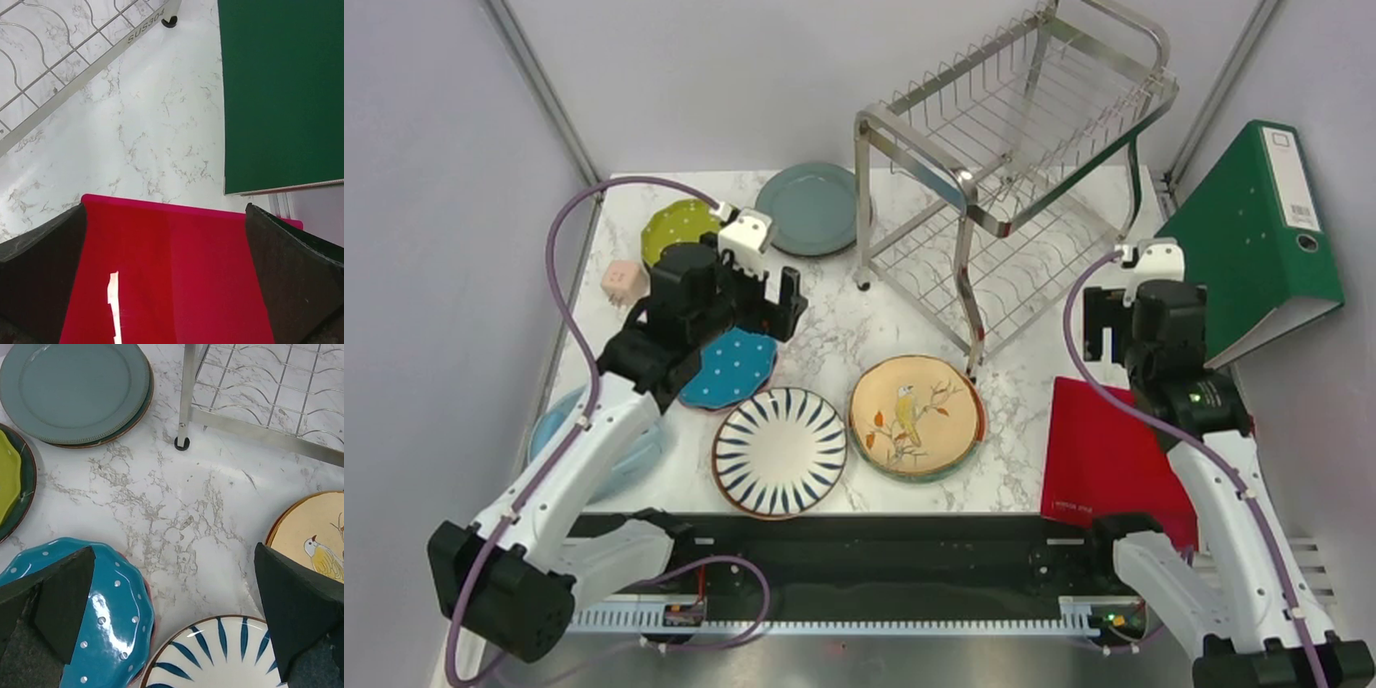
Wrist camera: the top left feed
<question>Depth to the green binder at pixel (306, 93), please.
A. 398 mm
B. 186 mm
C. 272 mm</question>
<answer>C. 272 mm</answer>
<question>Determine whether the spot at pixel (291, 312) is positioned farther from the camera than the red mat at pixel (170, 280).
A. Yes
B. No</question>
<answer>B. No</answer>
<question>In this picture, how far from the camera is the spot at pixel (63, 119)?
A. 350 mm
B. 702 mm
C. 175 mm</question>
<answer>A. 350 mm</answer>
<question>Measure the straight-line distance from the red mat at pixel (170, 280) to the green binder at pixel (306, 93).
A. 137 mm
B. 936 mm
C. 260 mm
D. 493 mm</question>
<answer>C. 260 mm</answer>
<question>Quick one: depth of the spot at pixel (100, 103)?
A. 366 mm
B. 577 mm</question>
<answer>A. 366 mm</answer>
<question>Which one's nearer, the spot at pixel (168, 22) or the spot at pixel (266, 266)?
A. the spot at pixel (168, 22)
B. the spot at pixel (266, 266)</question>
<answer>B. the spot at pixel (266, 266)</answer>
